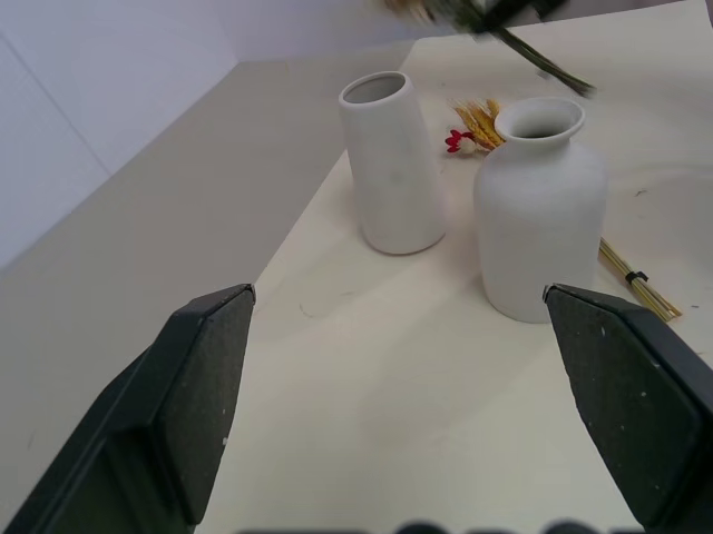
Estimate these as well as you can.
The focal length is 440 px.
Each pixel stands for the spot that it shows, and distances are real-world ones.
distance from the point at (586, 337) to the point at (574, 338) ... 0.6 centimeters
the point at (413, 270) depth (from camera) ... 36.7 centimeters
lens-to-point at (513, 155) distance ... 24.7 centimeters
